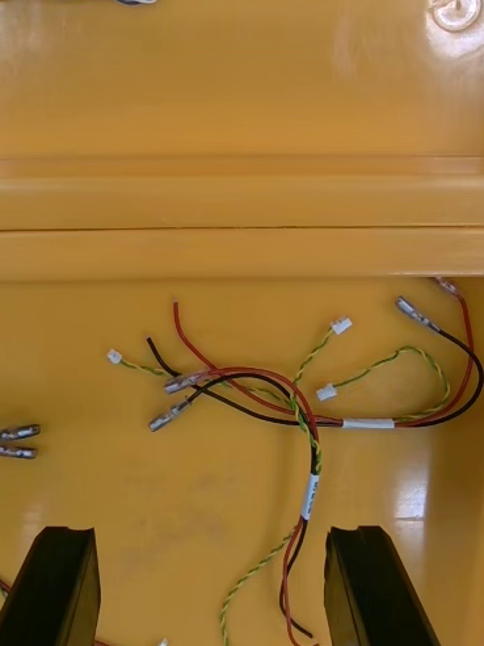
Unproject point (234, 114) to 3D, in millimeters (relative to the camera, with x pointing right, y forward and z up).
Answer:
(-3, 198, 81)

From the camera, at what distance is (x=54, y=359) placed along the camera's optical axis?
22.5cm

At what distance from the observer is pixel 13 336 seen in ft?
0.726

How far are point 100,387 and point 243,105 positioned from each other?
135 mm

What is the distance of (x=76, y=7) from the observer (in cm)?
18.1

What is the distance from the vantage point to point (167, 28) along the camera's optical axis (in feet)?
0.609

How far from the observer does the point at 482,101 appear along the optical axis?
20.4 cm

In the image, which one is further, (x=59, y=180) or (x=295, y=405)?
(x=295, y=405)

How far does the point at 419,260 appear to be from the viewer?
0.157 m

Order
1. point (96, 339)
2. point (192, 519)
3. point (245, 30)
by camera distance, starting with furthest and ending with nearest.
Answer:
point (192, 519)
point (96, 339)
point (245, 30)

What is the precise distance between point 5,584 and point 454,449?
0.232 m

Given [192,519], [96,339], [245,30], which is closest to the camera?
[245,30]

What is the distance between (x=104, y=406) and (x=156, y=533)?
0.239 feet

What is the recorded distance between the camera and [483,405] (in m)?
0.246

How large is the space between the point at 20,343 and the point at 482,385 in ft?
0.662

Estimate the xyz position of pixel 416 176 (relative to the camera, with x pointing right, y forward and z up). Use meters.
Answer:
(0.051, 0.151, 0.043)

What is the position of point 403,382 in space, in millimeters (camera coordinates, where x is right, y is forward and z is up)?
(73, 240, -27)

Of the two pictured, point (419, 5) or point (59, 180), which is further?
point (419, 5)

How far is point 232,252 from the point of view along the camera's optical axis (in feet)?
0.497

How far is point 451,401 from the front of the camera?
0.801ft

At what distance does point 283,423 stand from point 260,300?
0.058 meters

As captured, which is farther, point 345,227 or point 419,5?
point 419,5

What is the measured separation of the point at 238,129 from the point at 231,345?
0.299ft
